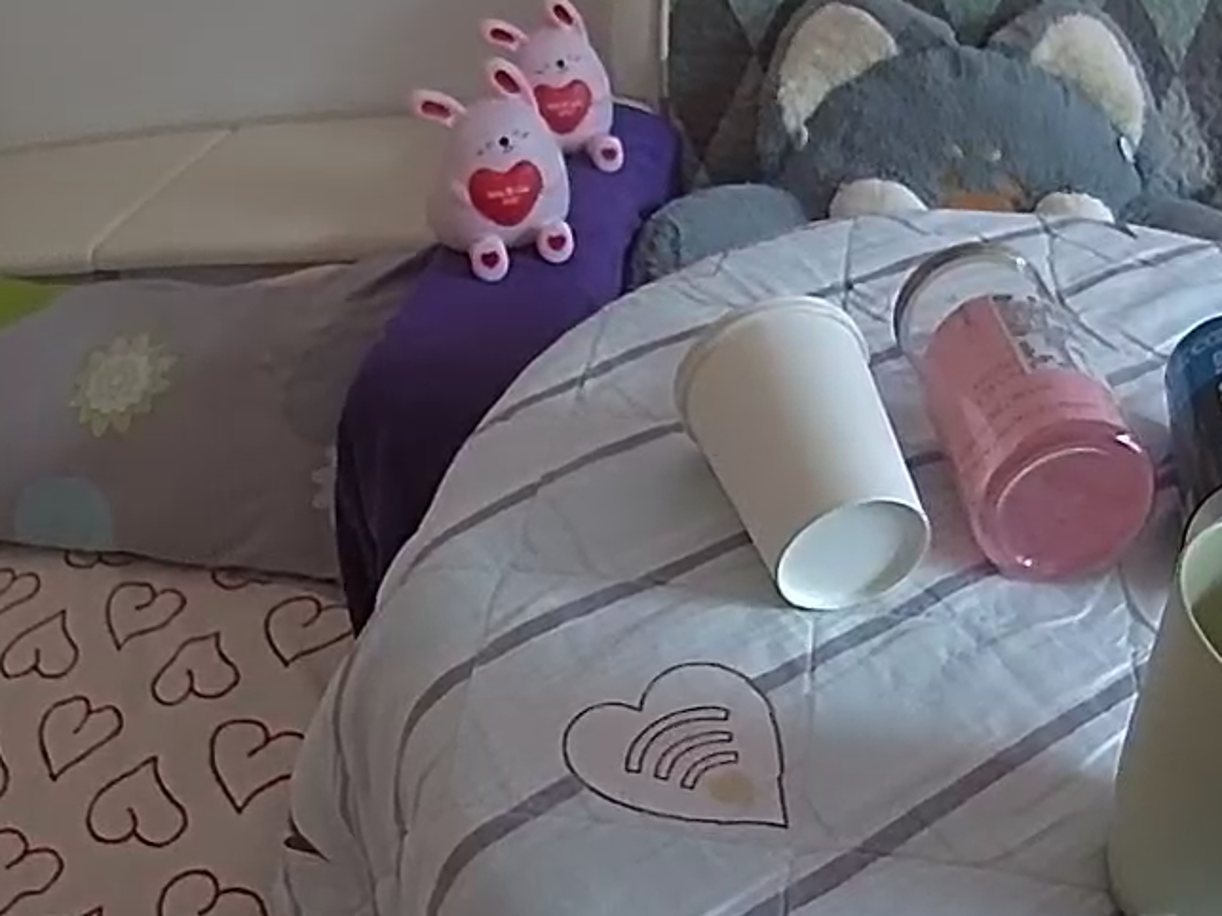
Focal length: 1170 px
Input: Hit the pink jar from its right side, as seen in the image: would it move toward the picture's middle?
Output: yes
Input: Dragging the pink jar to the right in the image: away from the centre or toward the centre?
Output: away from the centre
